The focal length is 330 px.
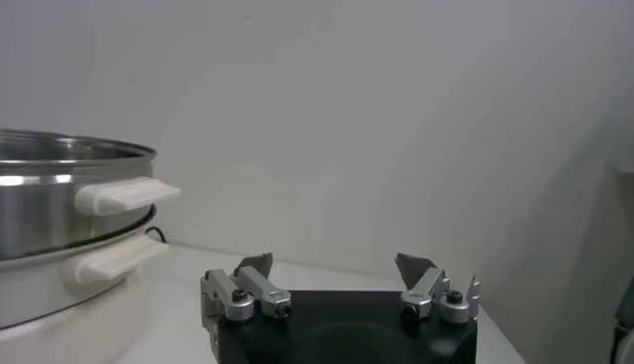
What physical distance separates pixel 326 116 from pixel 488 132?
28.7 centimetres

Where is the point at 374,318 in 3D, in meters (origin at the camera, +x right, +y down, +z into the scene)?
(0.024, 0.059, 0.146)

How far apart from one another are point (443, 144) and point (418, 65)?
14.5cm

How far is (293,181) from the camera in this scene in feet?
2.06

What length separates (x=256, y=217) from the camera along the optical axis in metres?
0.65

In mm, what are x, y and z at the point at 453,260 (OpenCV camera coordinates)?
(247, 140, 611)

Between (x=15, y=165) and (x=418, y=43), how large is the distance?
1.845ft

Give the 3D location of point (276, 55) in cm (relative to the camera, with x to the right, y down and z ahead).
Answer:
(-8.1, -24.0, 60.4)

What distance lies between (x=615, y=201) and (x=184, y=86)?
807 millimetres

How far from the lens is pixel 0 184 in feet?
0.73

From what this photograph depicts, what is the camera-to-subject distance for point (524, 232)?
588 mm

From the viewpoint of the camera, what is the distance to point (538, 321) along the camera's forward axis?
60.7 cm

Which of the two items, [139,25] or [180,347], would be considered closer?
[180,347]

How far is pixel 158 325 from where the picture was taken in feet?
1.34

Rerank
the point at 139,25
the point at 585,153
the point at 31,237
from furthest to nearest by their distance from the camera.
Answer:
the point at 139,25, the point at 585,153, the point at 31,237

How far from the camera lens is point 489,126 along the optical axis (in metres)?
0.57

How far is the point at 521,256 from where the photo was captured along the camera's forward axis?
59.5 centimetres

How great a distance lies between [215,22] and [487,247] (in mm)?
656

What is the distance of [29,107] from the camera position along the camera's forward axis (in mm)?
679

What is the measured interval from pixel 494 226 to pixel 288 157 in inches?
15.67

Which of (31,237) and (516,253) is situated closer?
(31,237)

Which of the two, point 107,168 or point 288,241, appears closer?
point 107,168

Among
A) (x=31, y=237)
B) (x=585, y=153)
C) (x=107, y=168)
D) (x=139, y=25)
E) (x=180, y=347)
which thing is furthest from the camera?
(x=139, y=25)
